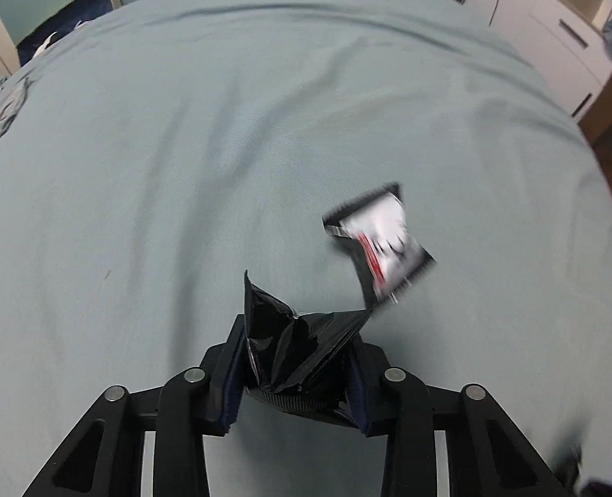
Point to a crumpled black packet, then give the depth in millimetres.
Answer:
(x=298, y=347), 93 millimetres
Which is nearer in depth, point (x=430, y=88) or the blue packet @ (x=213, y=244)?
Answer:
I can't see the blue packet here.
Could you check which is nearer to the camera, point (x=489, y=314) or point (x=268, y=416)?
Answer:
I'd say point (x=268, y=416).
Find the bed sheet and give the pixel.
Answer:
(x=254, y=125)
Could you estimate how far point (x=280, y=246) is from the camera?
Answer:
It's 173 millimetres away.
